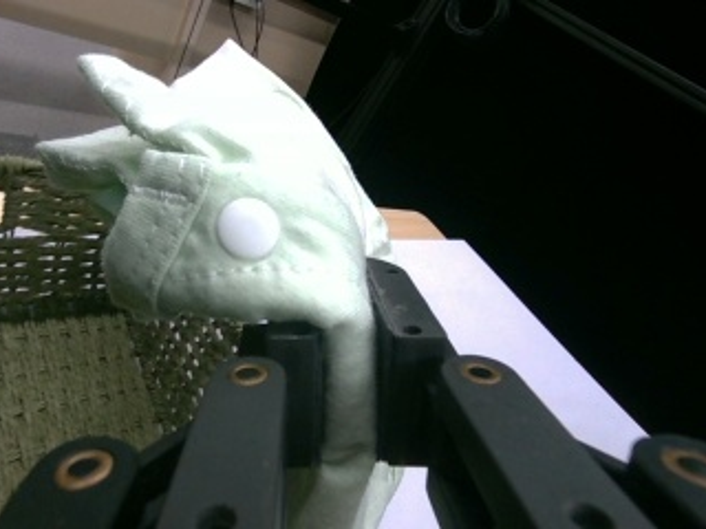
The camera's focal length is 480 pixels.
the white snap button, width
=> around 0.011 m
distance camera the white snap button
=> around 0.082 m
